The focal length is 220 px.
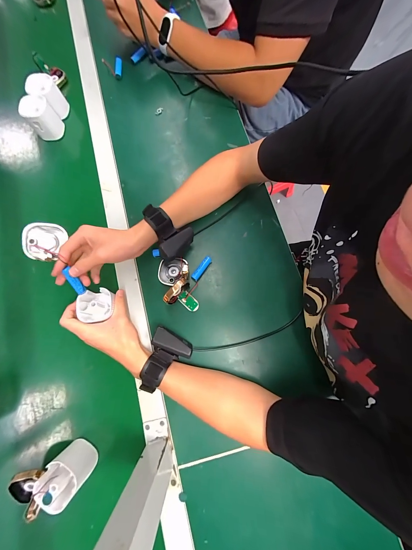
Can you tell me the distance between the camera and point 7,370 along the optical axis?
40.5 cm

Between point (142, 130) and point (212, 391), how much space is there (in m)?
0.55

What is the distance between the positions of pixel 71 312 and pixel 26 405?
197 millimetres

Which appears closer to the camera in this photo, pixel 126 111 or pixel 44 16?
pixel 126 111

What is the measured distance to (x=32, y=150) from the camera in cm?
49.1

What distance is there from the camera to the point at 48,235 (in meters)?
0.33

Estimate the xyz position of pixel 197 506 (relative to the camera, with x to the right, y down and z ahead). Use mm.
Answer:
(-14, 362, 354)

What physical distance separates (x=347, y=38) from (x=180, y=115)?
0.45 metres

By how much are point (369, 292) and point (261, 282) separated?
201mm

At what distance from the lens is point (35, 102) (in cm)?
45.0

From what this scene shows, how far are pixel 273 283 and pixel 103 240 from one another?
30.3 centimetres

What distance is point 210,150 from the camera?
1.590 feet

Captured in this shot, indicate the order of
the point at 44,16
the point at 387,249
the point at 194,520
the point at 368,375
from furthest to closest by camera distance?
the point at 44,16
the point at 194,520
the point at 368,375
the point at 387,249

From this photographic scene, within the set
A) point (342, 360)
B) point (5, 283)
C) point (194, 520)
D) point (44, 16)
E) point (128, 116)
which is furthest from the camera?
point (44, 16)

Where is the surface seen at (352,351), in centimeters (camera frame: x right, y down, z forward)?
(15.9, 8.2, 24.4)

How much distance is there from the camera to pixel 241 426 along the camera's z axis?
1.020 feet

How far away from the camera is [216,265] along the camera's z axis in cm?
42.2

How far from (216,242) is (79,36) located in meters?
0.69

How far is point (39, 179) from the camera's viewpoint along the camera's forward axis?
0.50m

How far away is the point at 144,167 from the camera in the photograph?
1.550 ft

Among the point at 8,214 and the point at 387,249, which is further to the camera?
the point at 8,214

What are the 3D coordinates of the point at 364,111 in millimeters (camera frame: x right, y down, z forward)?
(150, -156, 206)

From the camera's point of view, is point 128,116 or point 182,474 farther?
point 128,116
